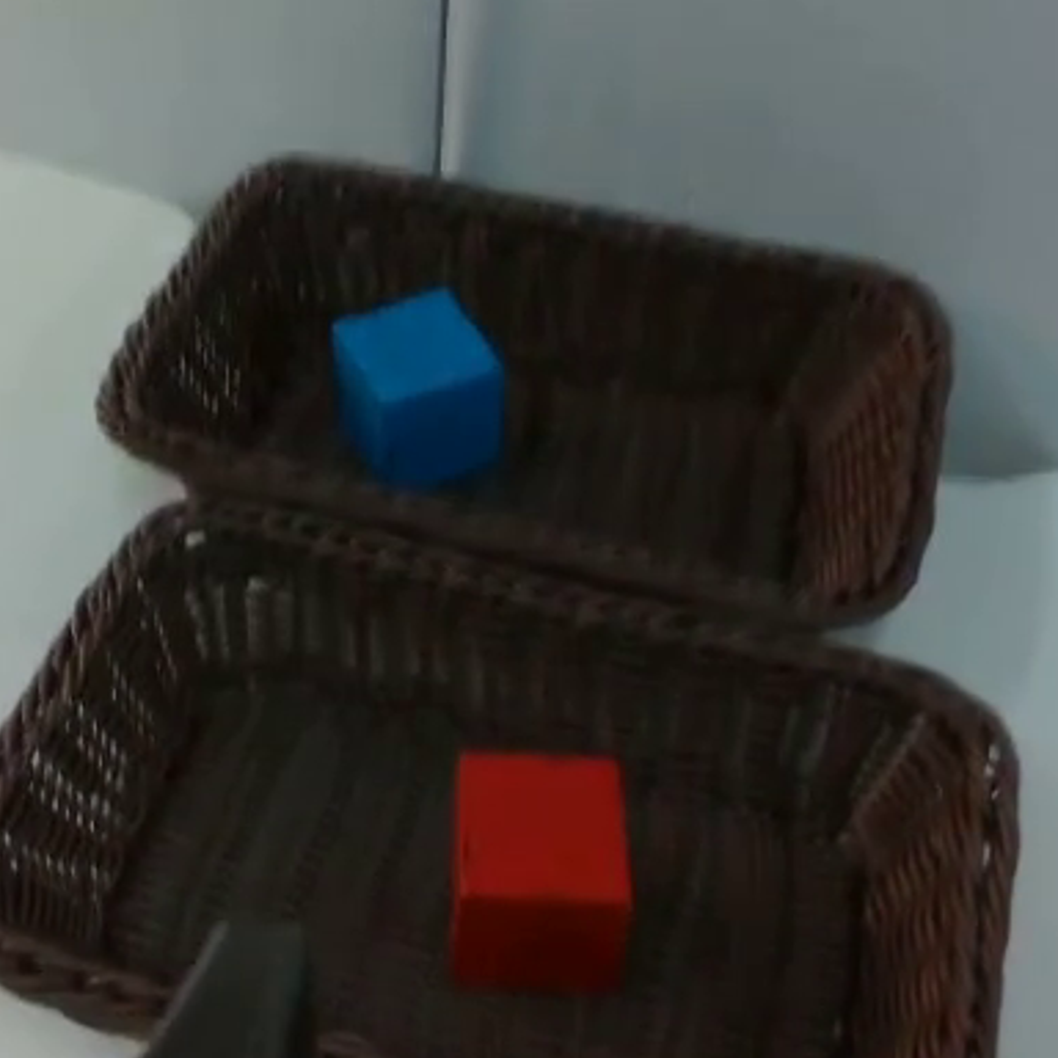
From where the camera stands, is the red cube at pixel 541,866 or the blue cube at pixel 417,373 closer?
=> Closer: the red cube
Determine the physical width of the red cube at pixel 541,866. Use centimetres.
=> Close to 4.9 cm.
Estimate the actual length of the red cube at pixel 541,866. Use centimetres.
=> Best guess, 6.9 cm.
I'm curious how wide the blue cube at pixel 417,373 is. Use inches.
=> 2.5 in or so.
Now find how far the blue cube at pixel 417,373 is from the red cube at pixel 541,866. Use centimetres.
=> Roughly 21.0 cm in a straight line.
